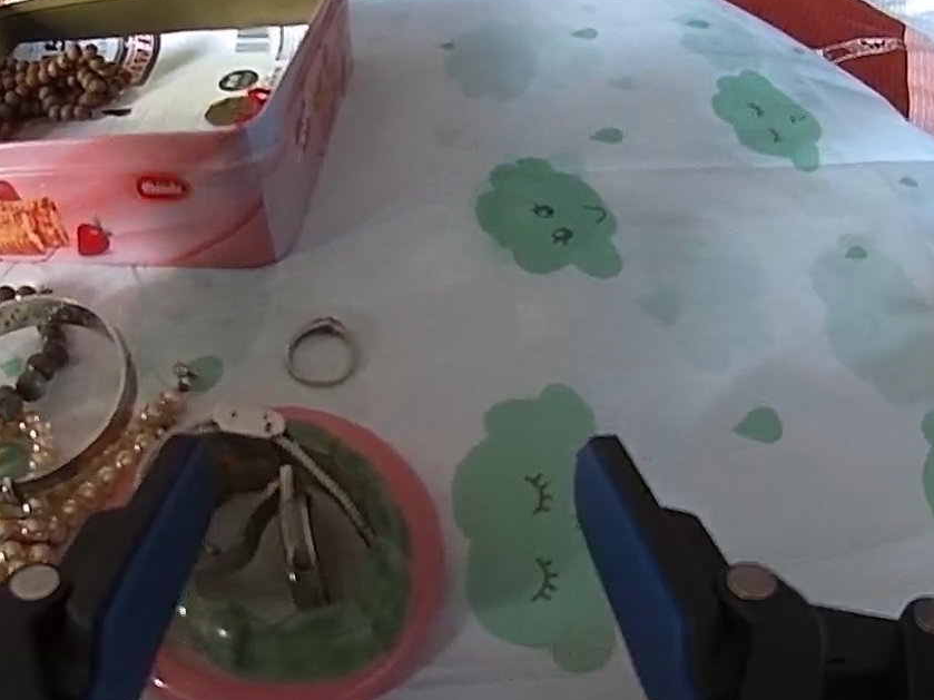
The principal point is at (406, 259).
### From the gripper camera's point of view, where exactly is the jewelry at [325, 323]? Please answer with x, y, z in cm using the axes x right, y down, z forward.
(-1.7, 1.4, 19.0)

